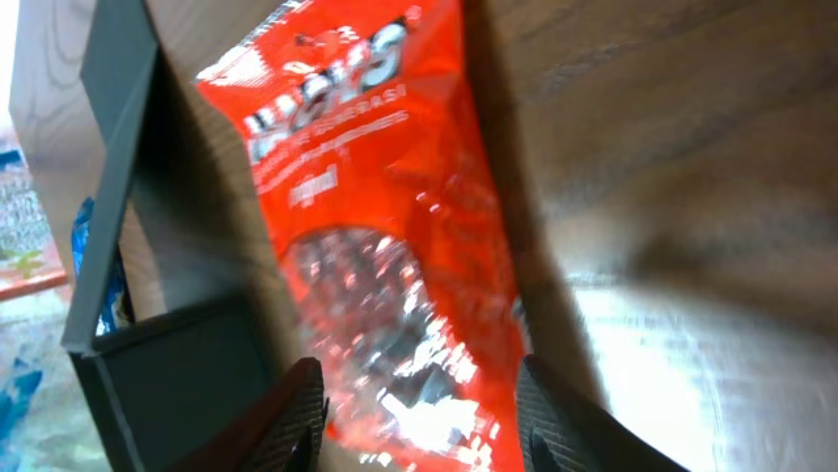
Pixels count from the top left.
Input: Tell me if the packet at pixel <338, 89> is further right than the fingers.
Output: No.
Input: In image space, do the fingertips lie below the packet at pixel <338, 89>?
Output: Yes.
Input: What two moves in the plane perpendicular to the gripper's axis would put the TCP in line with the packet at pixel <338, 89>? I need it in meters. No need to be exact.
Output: Left 0.02 m, up 0.06 m.
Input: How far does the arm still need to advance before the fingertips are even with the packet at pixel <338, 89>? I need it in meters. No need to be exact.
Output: Approximately 0.06 m.
